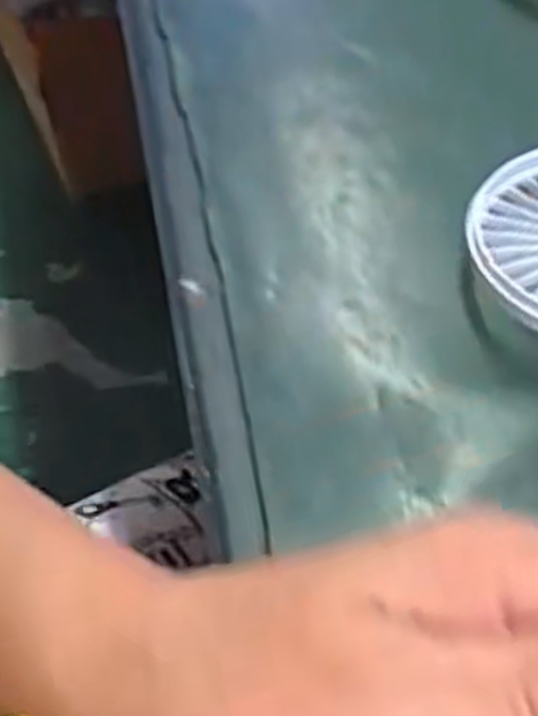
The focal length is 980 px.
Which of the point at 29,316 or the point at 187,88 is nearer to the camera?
the point at 187,88

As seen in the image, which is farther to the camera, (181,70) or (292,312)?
(181,70)

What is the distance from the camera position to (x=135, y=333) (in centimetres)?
114.9

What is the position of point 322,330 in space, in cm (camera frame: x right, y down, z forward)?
(1.7, -0.9, 31.6)

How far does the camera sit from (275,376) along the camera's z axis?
30.7 cm

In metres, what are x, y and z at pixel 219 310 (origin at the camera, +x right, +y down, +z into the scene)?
(-0.015, -0.015, 0.321)

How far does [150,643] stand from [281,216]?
7.55 inches

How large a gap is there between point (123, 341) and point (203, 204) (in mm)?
825

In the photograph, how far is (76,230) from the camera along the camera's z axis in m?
1.174

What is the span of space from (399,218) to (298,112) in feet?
0.185

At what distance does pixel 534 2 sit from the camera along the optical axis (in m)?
0.394

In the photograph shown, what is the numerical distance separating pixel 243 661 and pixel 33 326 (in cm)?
105.8

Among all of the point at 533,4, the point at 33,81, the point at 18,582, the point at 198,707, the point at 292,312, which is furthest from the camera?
the point at 33,81

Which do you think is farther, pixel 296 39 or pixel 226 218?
pixel 296 39

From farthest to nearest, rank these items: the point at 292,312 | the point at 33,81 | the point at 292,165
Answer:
the point at 33,81 → the point at 292,165 → the point at 292,312

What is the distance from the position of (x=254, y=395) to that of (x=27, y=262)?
0.934 metres

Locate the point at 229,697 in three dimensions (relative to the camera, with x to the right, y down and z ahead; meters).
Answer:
(-0.007, 0.057, 0.164)

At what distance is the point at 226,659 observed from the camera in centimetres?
16.9

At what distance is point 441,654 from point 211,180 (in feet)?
0.745

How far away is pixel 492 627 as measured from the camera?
6.30 inches

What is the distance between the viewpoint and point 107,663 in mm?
182

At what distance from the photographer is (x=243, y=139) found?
14.20 inches

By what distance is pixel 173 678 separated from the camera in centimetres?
17.1
